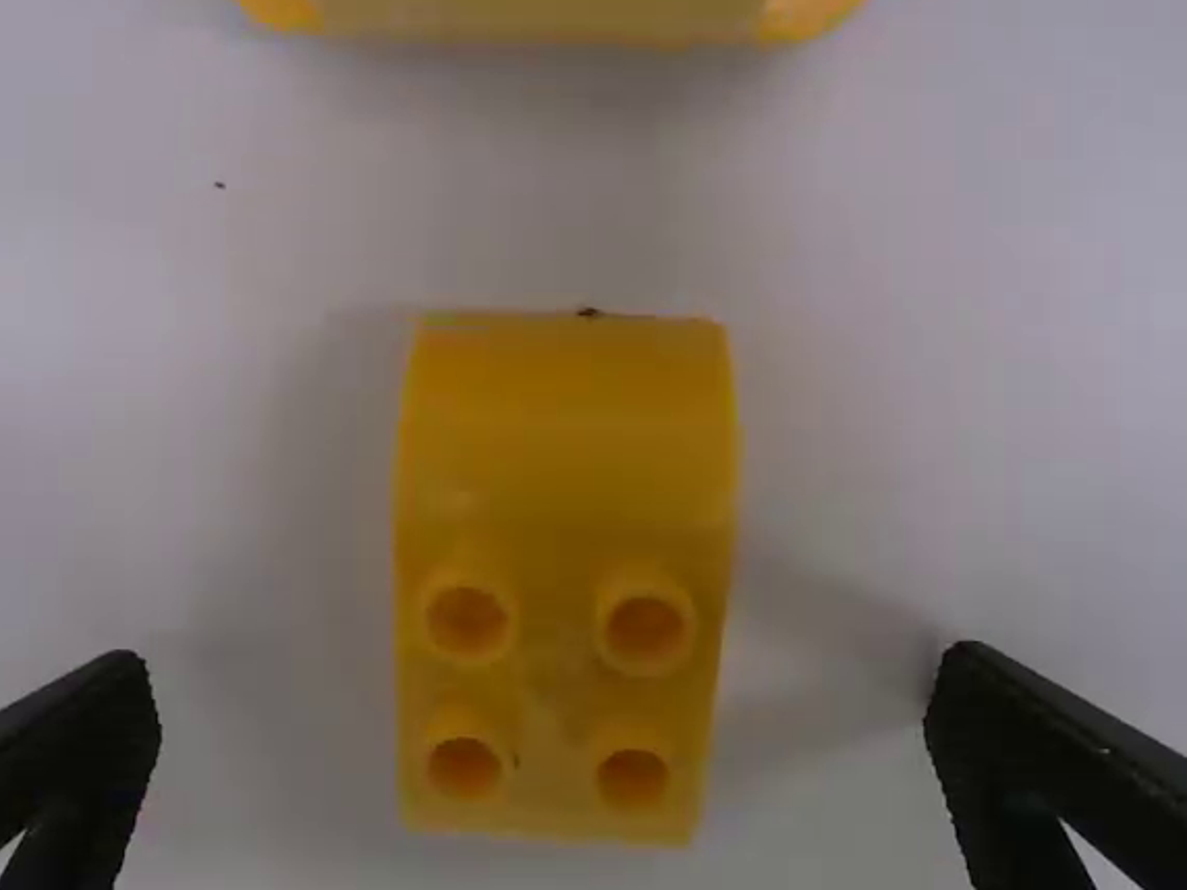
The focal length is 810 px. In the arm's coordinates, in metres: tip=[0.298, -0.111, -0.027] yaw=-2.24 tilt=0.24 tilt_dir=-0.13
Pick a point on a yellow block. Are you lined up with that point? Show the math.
Yellow block: pixel (567, 581)
Where the gripper would land: (544, 693)
Gap right in the picture ≈ 0.004 m
Gap up in the picture ≈ 0.021 m
Picture right, in the arm's axes = (cos(yaw), sin(yaw)) = (cos(-2.24), sin(-2.24)) = (-0.620, -0.784)
Picture up, in the arm's axes = (-sin(yaw), cos(yaw)) = (0.784, -0.620)
Move = gap right * picture right + gap up * picture up = 0.004 * (-0.620, -0.784) + 0.021 * (0.784, -0.620) = (0.014, -0.016) m
Goal = tip + move = (0.298, -0.111) + (0.014, -0.016) = (0.312, -0.127) m
Length of the move = sqrt(0.014^2 + (-0.016)^2) = 0.021 m
Lined up (within 0.02 m)? 0.021 >= 0.02, so no
